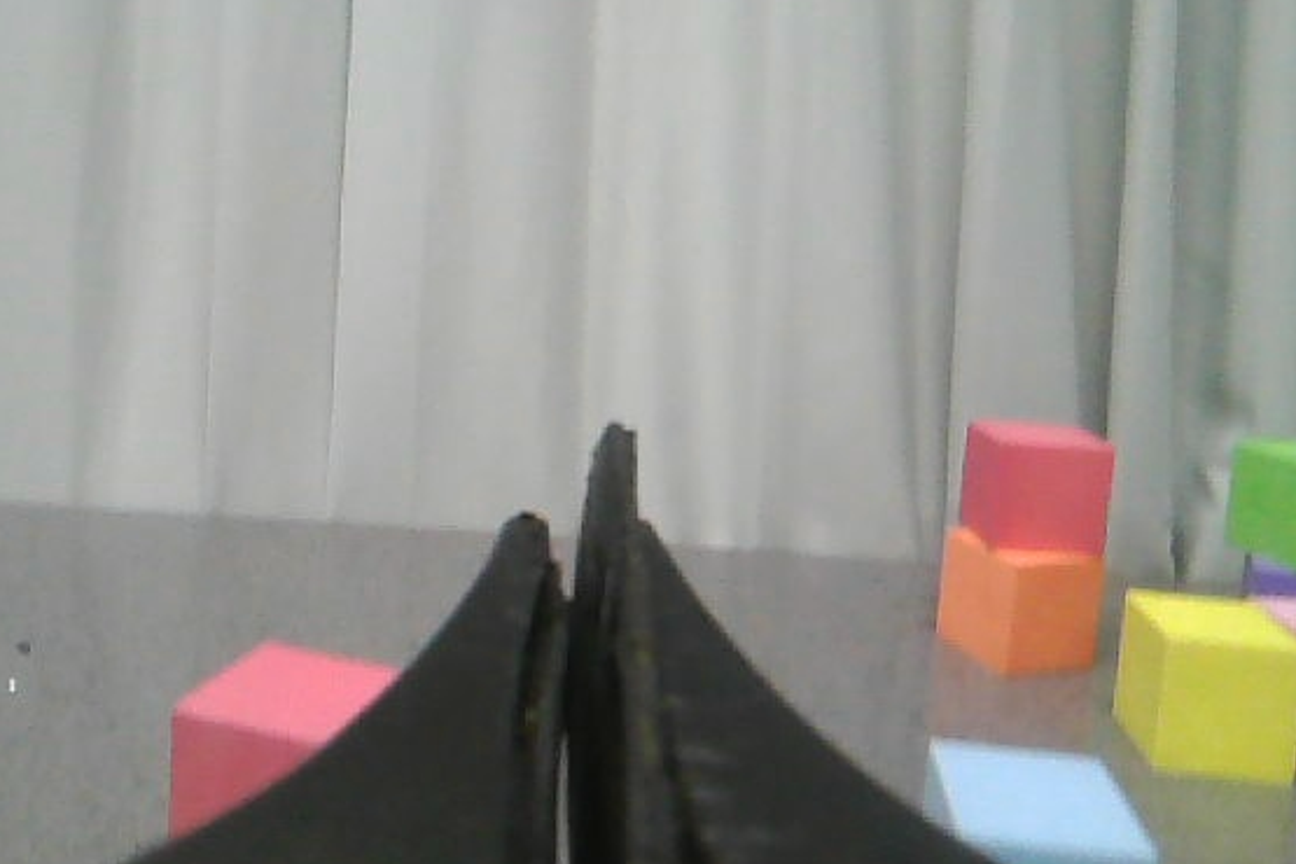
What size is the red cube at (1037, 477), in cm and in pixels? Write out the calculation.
Actual span ≈ 7.2 cm
Edge pixels: (1032, 548), (1041, 422)
Apparent span = √((1041 − 1032)² + (548 − 422)²) = 126 px
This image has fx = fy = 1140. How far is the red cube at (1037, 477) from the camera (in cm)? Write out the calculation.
Depth = focal length × actual span ÷ apparent span = 1140 × 7.2 ÷ 126 = 65.1 cm
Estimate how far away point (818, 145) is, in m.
0.786
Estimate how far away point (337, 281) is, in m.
0.814
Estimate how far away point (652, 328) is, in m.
0.806
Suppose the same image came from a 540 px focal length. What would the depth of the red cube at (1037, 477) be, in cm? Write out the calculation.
Depth = focal length × actual span ÷ apparent span = 540 × 7.2 ÷ 126 = 30.9 cm
